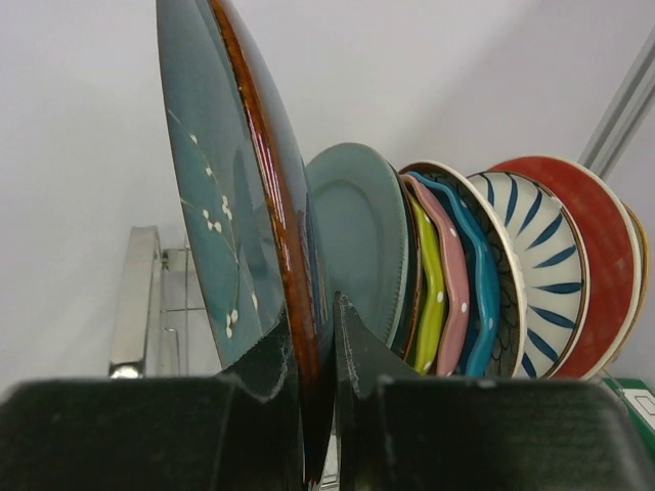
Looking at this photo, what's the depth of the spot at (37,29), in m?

0.287

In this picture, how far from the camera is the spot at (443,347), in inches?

9.9

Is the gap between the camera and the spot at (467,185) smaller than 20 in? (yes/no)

yes

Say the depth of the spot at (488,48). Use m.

0.392

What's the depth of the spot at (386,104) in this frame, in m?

0.396

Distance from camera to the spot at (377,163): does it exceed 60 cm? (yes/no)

no

